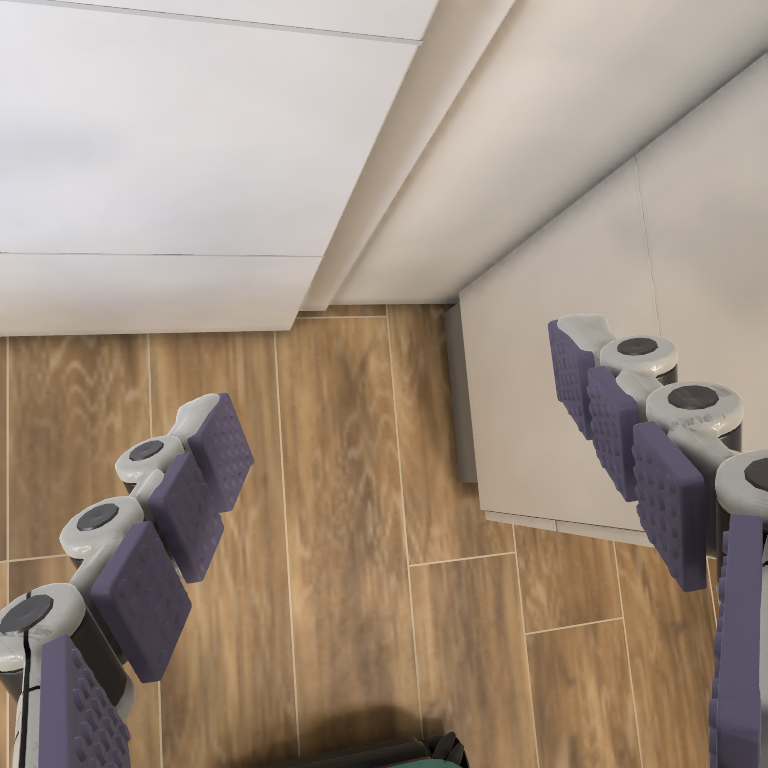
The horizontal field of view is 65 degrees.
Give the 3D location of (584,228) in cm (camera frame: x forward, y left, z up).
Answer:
(77.3, -25.6, 19.8)

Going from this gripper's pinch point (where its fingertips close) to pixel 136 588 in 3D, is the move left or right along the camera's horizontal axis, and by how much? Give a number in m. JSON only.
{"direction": "left", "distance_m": 0.045}

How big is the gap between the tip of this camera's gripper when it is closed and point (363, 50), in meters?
0.335

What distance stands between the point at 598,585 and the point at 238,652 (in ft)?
2.407

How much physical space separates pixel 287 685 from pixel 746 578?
3.803 ft

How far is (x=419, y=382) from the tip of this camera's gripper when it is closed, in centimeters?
108.4

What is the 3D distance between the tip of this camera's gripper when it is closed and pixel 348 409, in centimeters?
104.0

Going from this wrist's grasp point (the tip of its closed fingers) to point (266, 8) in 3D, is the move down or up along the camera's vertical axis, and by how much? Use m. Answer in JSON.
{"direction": "up", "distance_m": 0.227}

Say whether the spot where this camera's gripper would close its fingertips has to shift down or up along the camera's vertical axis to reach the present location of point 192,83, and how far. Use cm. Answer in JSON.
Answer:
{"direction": "up", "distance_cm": 21.4}

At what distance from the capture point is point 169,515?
12.0 cm

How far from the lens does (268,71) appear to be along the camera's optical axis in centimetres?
40.9

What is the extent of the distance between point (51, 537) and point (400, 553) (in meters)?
0.615

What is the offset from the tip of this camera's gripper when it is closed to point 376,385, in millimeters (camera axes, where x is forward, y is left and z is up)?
(1058, 17, 5)

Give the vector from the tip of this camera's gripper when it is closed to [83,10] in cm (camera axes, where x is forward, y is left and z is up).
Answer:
(19.4, 17.3, 22.0)

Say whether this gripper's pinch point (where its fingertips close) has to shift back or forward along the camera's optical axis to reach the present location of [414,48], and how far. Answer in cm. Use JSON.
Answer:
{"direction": "forward", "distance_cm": 24.9}

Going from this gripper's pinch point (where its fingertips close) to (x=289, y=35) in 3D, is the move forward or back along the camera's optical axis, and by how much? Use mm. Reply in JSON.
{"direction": "forward", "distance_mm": 227}

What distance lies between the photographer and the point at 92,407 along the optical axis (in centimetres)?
107.0

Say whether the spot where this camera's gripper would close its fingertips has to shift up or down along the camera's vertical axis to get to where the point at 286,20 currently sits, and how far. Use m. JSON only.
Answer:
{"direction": "up", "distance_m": 0.227}

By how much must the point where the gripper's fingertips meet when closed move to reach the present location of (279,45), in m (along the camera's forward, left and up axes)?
(0.236, 0.069, 0.223)

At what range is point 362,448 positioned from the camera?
118.2 centimetres
